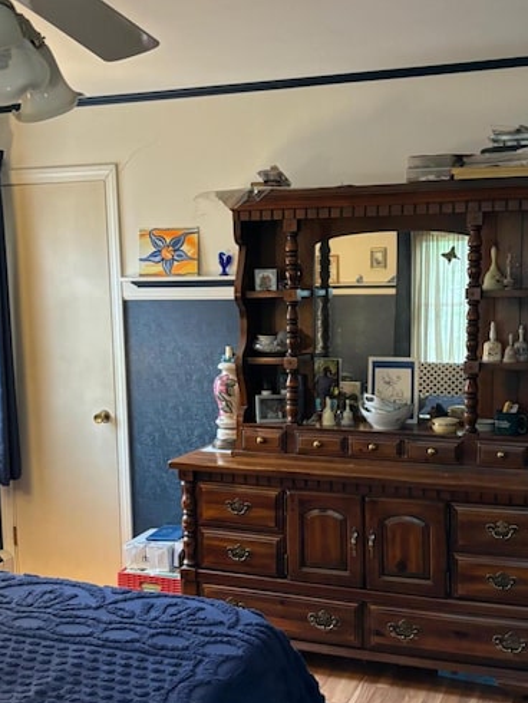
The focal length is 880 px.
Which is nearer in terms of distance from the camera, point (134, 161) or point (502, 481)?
point (502, 481)

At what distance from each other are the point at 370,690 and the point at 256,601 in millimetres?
575

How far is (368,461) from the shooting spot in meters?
3.53

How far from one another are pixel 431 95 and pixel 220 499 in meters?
1.87

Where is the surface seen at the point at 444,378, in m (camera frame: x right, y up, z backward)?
(0.74, -0.11, -3.62)

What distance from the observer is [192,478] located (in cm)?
363

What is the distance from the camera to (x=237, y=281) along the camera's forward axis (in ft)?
12.2

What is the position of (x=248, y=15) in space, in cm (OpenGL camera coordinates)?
(-5, 110, -291)

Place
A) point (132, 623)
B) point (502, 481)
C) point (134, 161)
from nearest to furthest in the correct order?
point (132, 623), point (502, 481), point (134, 161)

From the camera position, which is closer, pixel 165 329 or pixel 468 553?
pixel 468 553

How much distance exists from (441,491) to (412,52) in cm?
169

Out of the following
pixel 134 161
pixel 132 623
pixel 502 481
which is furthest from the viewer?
pixel 134 161

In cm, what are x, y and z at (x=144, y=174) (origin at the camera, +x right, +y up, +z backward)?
(-56, 82, -414)

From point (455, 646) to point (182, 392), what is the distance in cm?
169

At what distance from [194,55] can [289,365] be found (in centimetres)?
128

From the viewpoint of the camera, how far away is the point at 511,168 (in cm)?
319

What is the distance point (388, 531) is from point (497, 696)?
0.74 m

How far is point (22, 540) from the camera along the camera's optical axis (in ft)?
14.8

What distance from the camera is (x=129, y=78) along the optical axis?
3.83m

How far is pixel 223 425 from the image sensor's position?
153 inches

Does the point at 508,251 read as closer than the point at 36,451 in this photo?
Yes

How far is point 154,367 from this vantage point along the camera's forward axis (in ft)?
13.8

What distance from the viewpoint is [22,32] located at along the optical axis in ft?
5.21
